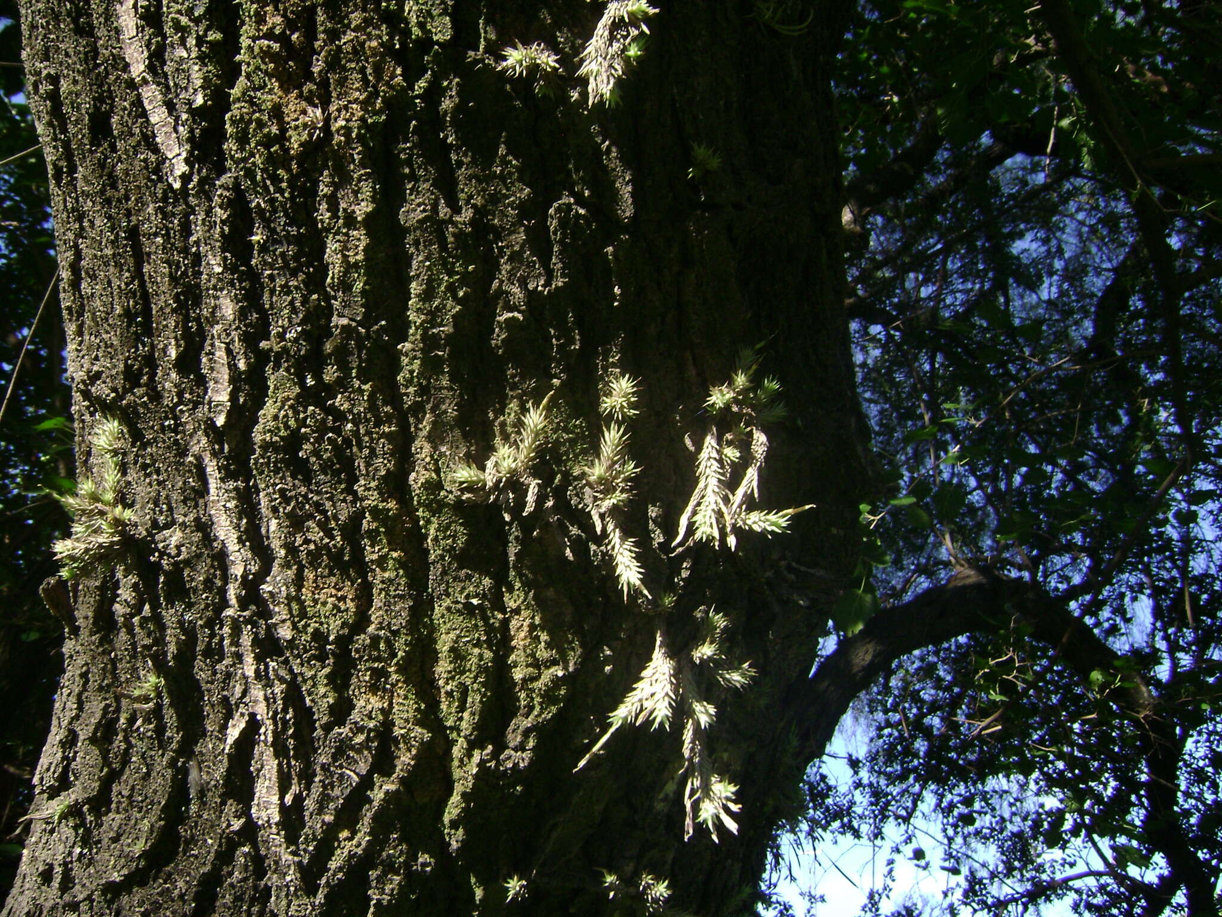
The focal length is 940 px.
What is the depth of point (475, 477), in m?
0.645
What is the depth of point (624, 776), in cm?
72.0
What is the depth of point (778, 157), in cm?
70.2
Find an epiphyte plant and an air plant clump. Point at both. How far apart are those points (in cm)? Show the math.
Epiphyte plant: pixel (616, 480), depth: about 66.9 cm
Air plant clump: pixel (95, 507), depth: about 68.3 cm
Gap across the image: about 37.8 cm
Depth gap = 68.3 - 66.9 = 1.4 cm
Straight-line distance = sqrt(gap across the image^2 + depth gap^2) = sqrt(37.8^2 + 1.4^2) = 37.8 cm
